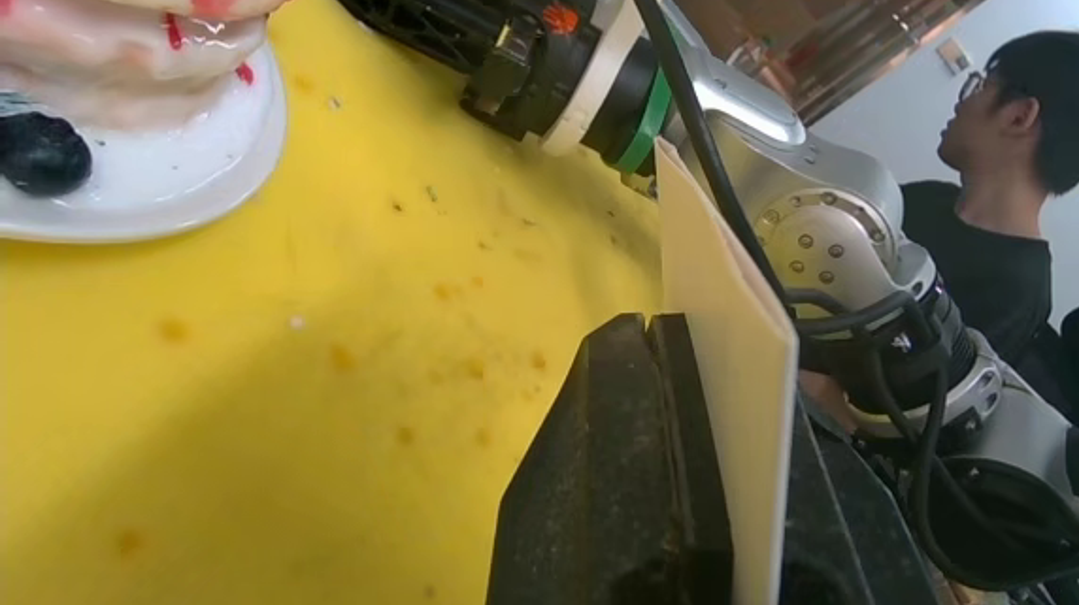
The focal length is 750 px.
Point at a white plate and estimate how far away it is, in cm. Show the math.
Pixel: (165, 181)
Edge pixels: (130, 132), (176, 233)
Apparent size = √((176 − 130)² + (233 − 132)²) = 111 px
Real size ≈ 2.1 cm
Distance from the camera = focal length × real size ÷ apparent size = 750 × 2.1 ÷ 111 = 14.2 cm
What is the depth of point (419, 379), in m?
0.18
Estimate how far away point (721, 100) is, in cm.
27.0
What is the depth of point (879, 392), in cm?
29.2
